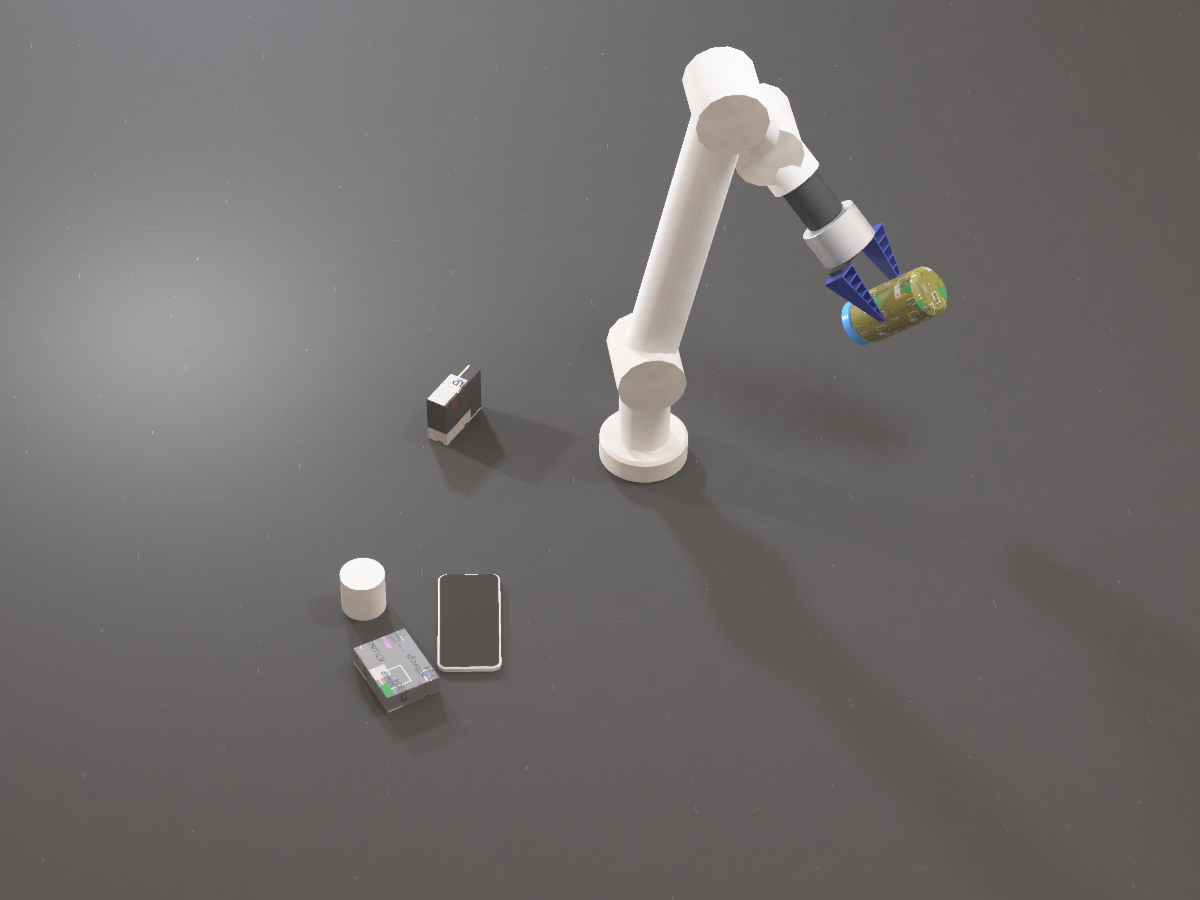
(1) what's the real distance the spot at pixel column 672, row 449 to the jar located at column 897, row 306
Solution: About 1.1 feet, straight-line.
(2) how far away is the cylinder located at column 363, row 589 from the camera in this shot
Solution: Around 11.2 feet.
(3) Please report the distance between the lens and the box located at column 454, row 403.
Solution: The box located at column 454, row 403 sits about 12.0 feet away.
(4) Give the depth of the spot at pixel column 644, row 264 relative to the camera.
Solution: The camera is 12.9 feet from the spot at pixel column 644, row 264.
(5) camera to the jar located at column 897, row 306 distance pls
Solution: It's roughly 11.5 feet from the lens.
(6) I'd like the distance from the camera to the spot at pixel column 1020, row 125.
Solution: Maybe 13.7 feet.
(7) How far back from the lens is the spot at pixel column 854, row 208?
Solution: Maybe 11.5 feet.
